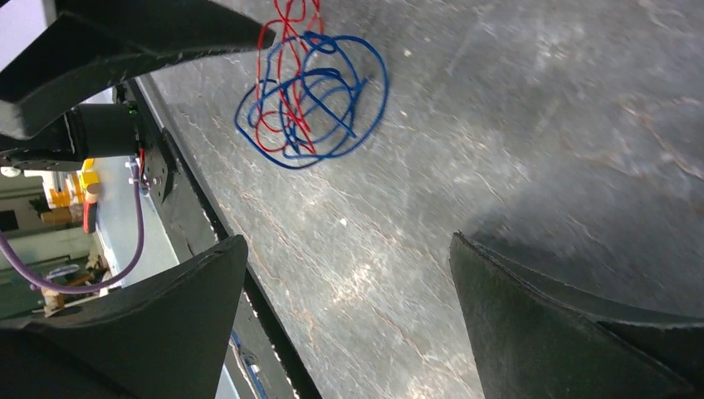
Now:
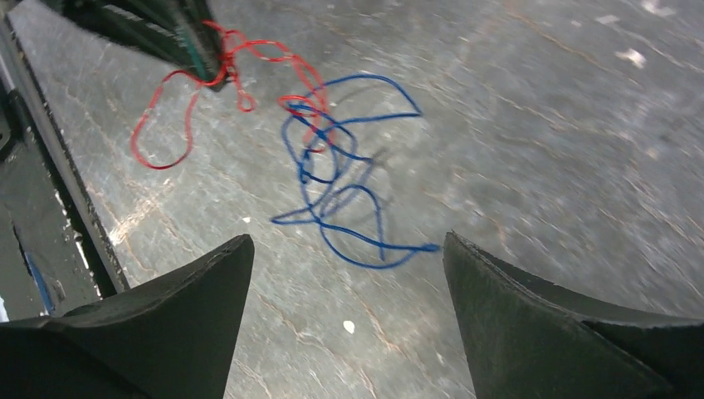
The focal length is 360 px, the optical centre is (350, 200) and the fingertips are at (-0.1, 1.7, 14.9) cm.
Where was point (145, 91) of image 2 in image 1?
[234, 101]
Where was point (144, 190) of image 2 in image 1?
[255, 201]
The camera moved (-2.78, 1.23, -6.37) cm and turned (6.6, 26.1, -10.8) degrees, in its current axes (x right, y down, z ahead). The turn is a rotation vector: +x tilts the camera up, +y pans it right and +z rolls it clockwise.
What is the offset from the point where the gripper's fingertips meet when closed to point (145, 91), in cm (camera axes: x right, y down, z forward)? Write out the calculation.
Match in image 1: (234, 101)
Lens distortion: small
Without the rotation = (234, 101) rotated by (-6.6, -26.1, 10.8) degrees = (39, 80)
Disparity in x = 39 - 145 = -106 px
Pixels from centre = 39 - 350 = -311 px
Depth = (focal length * move right - pixels from centre * move ahead) / disparity = (360 * (-2.78) - (-311) * (-6.37)) / (-106) = (-1000.8 - 1981.07) / (-106) = -2981.87 / (-106) = 28.1 cm
Right of the camera ≈ -16.2 cm
Down from the camera ≈ -8.5 cm
From the fingertips = (right, down, depth) - fingertips = (-16.2, -8.5, 28.1) - (-0.1, 1.7, 14.9) = (-16.1, -10.2, 13.2) cm
Between the fingers? no
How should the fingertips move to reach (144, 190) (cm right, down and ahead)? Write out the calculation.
Match in image 1: (255, 201)
Lens distortion: small
Without the rotation = (255, 201) rotated by (-6.6, -26.1, 10.8) degrees = (36, 208)
Disparity in x = 36 - 144 = -108 px
Pixels from centre = 36 - 350 = -314 px
Depth = (focal length * move right - pixels from centre * move ahead) / disparity = (360 * (-2.78) - (-314) * (-6.37)) / (-108) = (-1000.8 - 2000.18) / (-108) = -3000.98 / (-108) = 27.8 cm
Right of the camera = (x - centre x) * depth / focal length = (144 - 350) * 27.8 / 360 = -15.9 cm
Down from the camera = (y - centre y) * depth / focal length = (190 - 200) * 27.8 / 360 = -0.8 cm
From the fingertips = (right, down, depth) - fingertips = (-15.9, -0.8, 27.8) - (-0.1, 1.7, 14.9) = (-15.8, -2.5, 12.9) cm
Between the fingers? no
